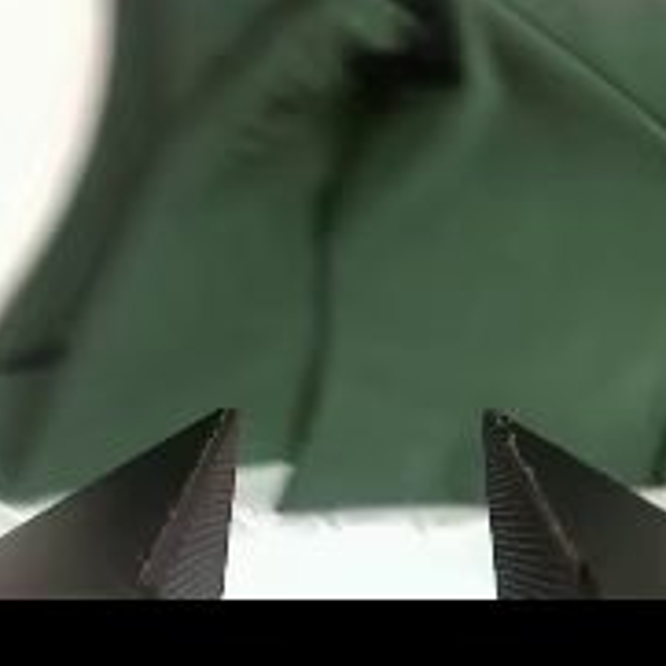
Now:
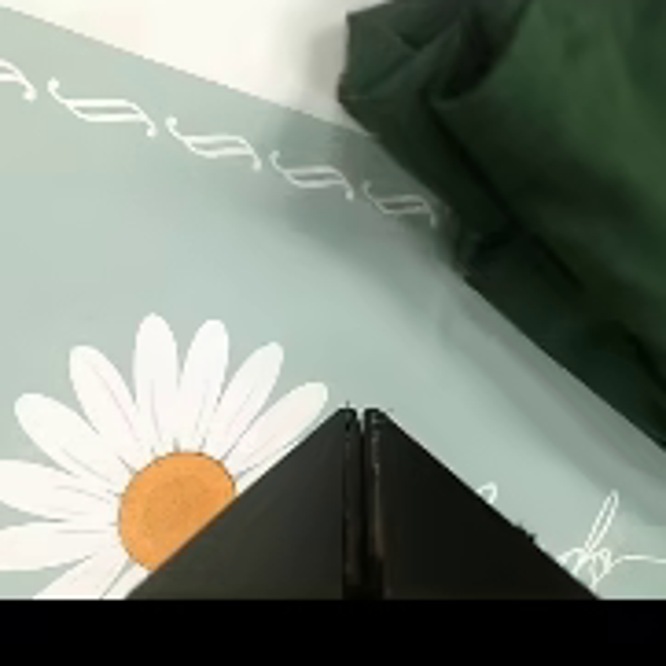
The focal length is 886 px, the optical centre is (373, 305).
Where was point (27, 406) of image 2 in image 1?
out of view
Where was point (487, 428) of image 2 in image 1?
out of view
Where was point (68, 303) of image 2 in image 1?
out of view
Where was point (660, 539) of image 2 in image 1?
out of view
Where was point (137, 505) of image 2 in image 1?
out of view
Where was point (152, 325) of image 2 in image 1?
out of view
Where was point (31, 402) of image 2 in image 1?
out of view
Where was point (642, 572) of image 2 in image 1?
out of view
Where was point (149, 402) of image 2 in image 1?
out of view
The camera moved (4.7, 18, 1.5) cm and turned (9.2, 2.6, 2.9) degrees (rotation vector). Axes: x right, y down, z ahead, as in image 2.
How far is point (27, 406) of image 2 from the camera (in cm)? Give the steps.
Match in image 1: out of view, so can't triangulate
Depth ≈ 24.3 cm
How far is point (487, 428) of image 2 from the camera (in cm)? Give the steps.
Match in image 1: out of view, so can't triangulate
Depth ≈ 32.6 cm
